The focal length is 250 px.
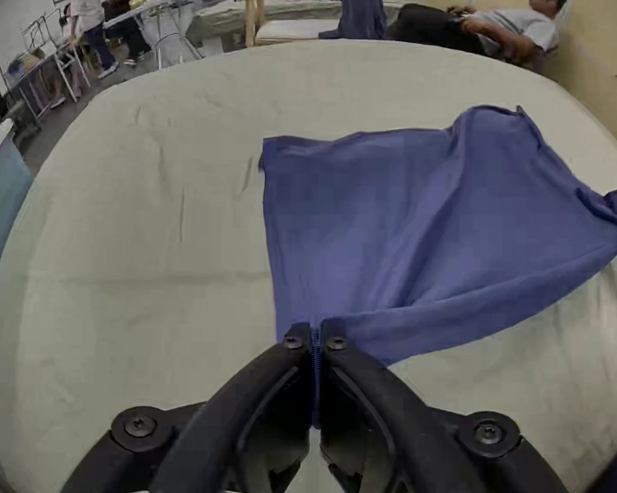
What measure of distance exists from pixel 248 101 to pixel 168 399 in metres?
0.46

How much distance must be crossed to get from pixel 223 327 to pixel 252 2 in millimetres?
1115

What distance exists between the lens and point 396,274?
196mm

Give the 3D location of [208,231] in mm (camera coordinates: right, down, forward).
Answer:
(-114, -15, 269)

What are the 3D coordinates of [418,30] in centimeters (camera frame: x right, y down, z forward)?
(55.3, -107.7, 85.0)

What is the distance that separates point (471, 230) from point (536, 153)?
213 millimetres

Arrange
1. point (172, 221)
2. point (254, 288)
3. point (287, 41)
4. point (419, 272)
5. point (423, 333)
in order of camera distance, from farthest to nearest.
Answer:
point (287, 41) > point (172, 221) > point (254, 288) > point (419, 272) > point (423, 333)

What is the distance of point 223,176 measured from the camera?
0.31 metres

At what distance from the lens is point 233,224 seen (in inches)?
10.76

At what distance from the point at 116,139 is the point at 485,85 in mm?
903

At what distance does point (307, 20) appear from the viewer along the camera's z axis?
0.86 meters

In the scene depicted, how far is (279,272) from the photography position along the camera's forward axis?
0.740ft

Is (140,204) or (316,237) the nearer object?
(316,237)

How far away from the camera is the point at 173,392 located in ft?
0.63

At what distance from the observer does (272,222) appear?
0.823ft

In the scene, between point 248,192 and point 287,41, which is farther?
point 287,41

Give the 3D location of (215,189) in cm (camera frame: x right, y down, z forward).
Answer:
(-12.0, -7.1, 29.8)

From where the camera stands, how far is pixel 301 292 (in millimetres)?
204

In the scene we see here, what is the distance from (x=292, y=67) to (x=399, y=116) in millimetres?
286

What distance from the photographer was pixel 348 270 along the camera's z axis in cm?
20.7

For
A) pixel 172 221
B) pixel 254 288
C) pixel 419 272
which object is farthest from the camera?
pixel 172 221

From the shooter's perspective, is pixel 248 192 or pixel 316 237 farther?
pixel 248 192

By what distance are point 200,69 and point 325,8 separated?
4.128 ft
